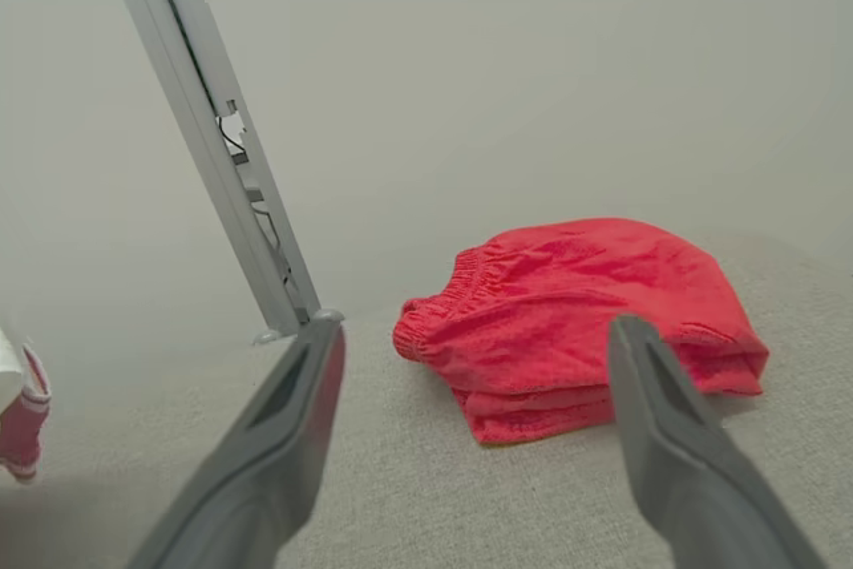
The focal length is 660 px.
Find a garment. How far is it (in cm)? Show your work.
Pixel: (505, 334)
Opposite edges: (407, 358), (733, 292)
Size in the image = √((733 − 407)² + (358 − 292)²) = 333 px
Physical size ≈ 15.8 cm
Depth = focal length × physical size ÷ size in the image = 660 × 15.8 ÷ 333 = 31.3 cm
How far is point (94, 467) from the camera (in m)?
0.367
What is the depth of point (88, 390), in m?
0.763
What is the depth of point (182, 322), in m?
0.759
